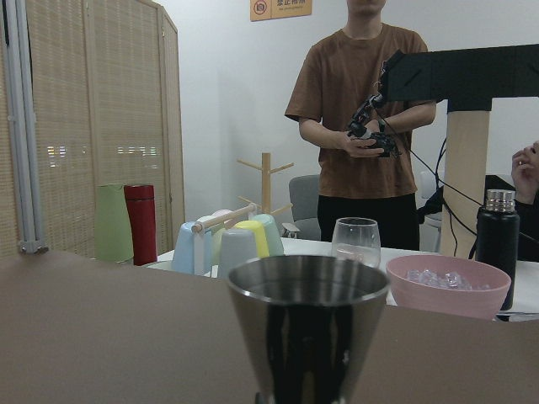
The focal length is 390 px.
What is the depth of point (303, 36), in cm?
245.9
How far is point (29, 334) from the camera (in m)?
0.43
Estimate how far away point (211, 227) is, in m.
0.73
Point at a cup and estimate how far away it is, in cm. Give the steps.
Pixel: (356, 236)
Endpoints: (332, 235), (379, 244)
Size in the image = sqrt((379 - 332)^2 + (244 - 235)^2) = 48 px
Actual size ≈ 7.1 cm
Distance = focal length * actual size / size in the image = 390 * 7.1 / 48 = 57.7 cm
